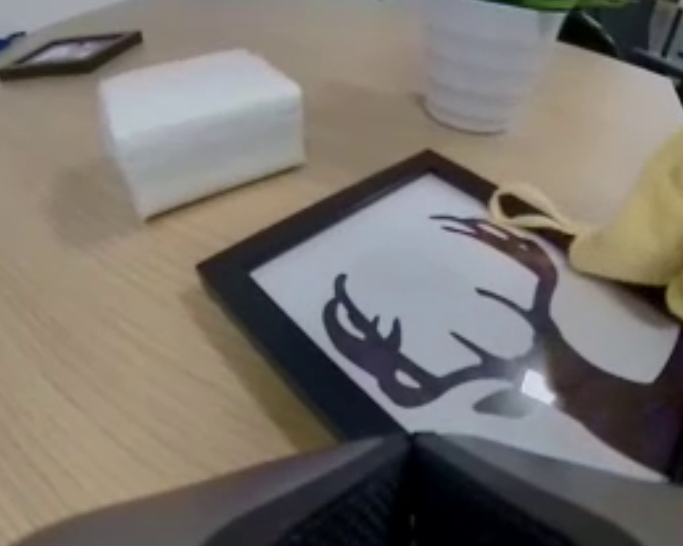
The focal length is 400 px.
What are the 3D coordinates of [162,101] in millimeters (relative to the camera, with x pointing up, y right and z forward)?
(82, -89, 178)

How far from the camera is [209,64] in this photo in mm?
213

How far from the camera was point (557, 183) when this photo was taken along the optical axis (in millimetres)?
232

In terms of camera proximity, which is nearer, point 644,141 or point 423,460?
point 423,460

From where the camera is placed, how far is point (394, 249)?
17.9 cm

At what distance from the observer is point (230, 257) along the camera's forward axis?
0.555 feet

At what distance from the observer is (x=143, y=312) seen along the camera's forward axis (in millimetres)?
165

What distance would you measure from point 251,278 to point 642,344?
0.165 metres

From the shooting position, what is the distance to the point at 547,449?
11.3 cm

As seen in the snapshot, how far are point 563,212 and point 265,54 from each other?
1.156ft

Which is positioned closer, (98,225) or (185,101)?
(185,101)

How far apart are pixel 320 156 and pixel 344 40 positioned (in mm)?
281

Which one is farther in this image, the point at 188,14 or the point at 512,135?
the point at 188,14

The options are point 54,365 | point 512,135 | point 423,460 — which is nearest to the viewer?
point 423,460

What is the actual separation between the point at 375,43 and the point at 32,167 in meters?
0.378

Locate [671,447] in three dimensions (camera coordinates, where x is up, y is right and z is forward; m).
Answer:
(-0.065, 0.114, 0.107)

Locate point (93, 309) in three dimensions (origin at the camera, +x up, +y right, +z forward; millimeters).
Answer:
(-17, -110, 165)

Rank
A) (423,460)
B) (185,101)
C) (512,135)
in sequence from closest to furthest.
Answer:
1. (423,460)
2. (185,101)
3. (512,135)

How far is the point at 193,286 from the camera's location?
174 mm

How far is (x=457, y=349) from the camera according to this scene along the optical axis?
0.464 ft

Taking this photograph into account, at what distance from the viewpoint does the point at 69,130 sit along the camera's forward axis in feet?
0.934

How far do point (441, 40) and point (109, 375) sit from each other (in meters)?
0.269

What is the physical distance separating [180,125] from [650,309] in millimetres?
233
